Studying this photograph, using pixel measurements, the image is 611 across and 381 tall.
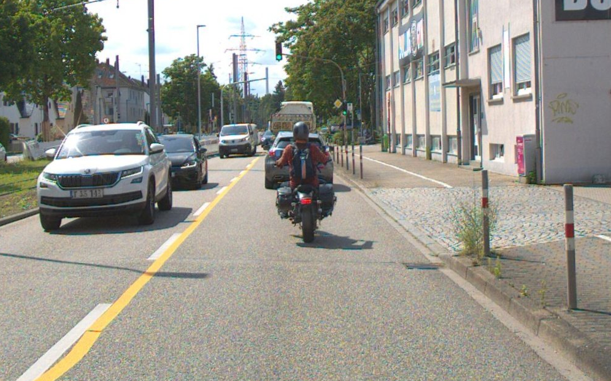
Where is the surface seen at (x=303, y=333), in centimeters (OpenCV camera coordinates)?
(-1, 104, 767)

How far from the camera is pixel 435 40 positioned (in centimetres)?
3977

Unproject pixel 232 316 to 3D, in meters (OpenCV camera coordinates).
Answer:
(-0.61, 1.00, 8.31)

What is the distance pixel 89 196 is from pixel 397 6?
36.4 m

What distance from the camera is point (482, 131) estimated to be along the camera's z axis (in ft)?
102

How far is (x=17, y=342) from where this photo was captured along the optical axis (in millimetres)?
7299

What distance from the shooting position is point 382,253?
12.8m

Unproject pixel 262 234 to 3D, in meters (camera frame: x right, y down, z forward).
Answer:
(-0.64, 0.62, 14.95)

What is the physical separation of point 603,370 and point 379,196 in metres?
16.7

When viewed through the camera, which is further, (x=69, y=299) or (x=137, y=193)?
(x=137, y=193)

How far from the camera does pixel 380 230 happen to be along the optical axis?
1575cm

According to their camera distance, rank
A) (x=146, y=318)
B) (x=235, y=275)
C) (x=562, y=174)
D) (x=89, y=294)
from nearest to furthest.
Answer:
(x=146, y=318)
(x=89, y=294)
(x=235, y=275)
(x=562, y=174)

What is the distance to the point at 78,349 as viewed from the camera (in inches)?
270

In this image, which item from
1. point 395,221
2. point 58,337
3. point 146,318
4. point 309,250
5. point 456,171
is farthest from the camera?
point 456,171

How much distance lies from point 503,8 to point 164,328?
2156cm

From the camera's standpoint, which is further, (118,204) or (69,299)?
(118,204)

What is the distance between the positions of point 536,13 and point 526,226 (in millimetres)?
9870

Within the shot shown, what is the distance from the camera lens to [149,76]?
143 feet

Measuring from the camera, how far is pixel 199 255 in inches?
490

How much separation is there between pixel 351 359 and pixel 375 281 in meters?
3.52

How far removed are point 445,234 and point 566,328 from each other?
23.8ft

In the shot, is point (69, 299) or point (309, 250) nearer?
point (69, 299)

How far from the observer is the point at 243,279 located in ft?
34.2
